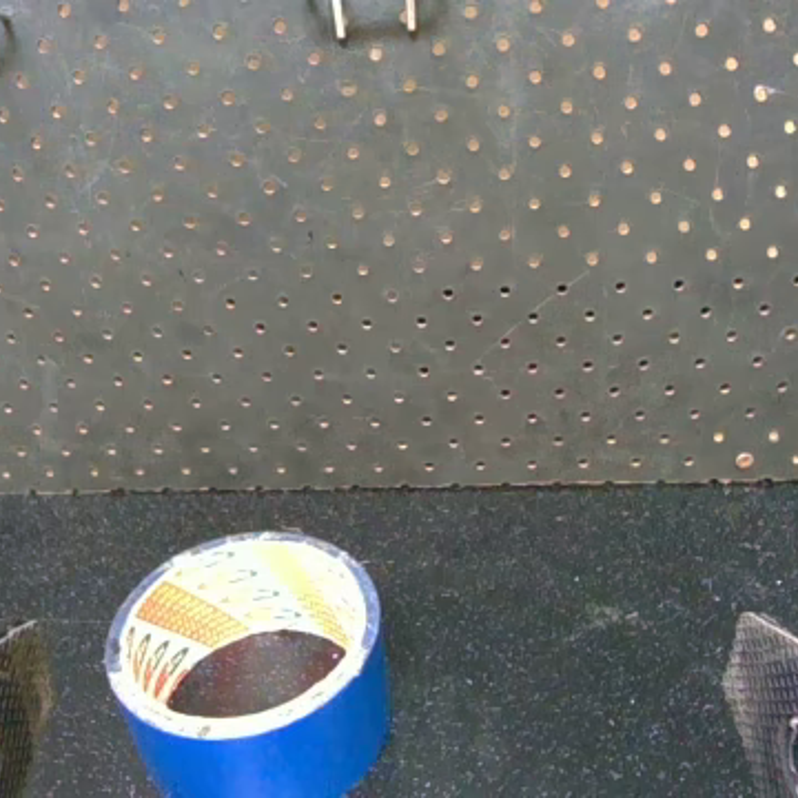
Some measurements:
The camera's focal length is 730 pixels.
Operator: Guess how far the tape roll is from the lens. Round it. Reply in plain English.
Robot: Close to 29 cm.
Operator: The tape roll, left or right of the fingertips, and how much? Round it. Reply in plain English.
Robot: Around 6 cm left.
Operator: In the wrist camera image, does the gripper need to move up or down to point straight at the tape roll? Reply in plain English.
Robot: Down, as the camera sees it.
